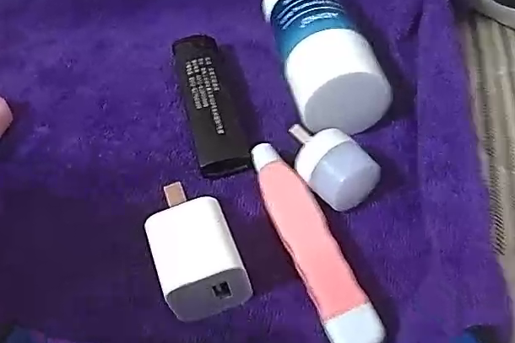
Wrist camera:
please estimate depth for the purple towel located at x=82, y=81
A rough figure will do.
It's roughly 25cm from the lens.

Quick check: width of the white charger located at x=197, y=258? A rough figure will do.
roughly 3cm

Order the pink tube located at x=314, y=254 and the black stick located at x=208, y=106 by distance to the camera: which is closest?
The pink tube, by the look of it.

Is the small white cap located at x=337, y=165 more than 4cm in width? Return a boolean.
False

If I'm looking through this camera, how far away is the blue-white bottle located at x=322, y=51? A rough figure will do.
Roughly 19cm.

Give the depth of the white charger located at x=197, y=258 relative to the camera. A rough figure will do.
16cm, roughly.

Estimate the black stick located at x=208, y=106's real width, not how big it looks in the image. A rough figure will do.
2cm

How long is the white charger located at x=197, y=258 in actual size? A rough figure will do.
Roughly 5cm.

